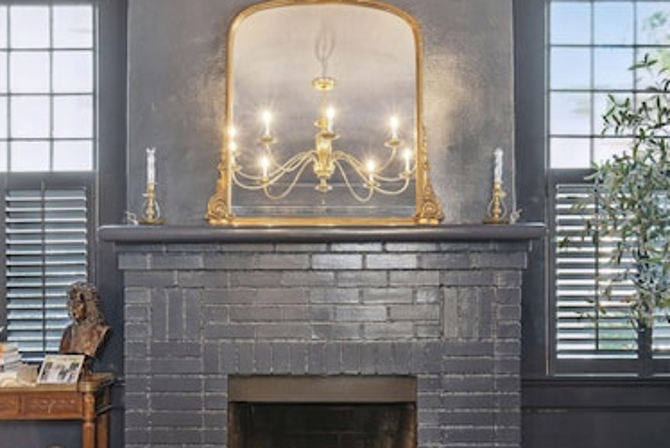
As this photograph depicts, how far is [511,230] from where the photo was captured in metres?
3.51

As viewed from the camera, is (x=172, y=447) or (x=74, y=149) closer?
(x=172, y=447)

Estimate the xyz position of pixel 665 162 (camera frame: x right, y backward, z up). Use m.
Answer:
(1.37, -3.51, 0.25)

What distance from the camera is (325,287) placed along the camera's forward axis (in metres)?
3.58

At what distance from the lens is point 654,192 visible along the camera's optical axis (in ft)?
11.9

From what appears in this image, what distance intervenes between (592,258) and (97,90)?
8.63 ft

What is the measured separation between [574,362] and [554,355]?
0.10m

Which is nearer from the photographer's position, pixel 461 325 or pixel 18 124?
pixel 461 325

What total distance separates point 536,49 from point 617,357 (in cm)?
160

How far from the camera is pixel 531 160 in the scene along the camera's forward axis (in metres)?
4.24

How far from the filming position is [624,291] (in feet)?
13.7

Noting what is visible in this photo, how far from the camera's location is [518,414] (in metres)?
3.57

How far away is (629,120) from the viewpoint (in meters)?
3.58

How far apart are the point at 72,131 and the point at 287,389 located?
1.81 metres

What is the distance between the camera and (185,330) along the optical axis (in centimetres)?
358

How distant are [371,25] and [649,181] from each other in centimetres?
137

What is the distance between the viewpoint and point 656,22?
438cm

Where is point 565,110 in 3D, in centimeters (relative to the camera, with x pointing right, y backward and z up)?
(117, -433, 58)

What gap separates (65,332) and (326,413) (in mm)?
1356

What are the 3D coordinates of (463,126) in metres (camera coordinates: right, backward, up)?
(0.56, -3.74, 0.43)

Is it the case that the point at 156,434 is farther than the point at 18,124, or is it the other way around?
the point at 18,124
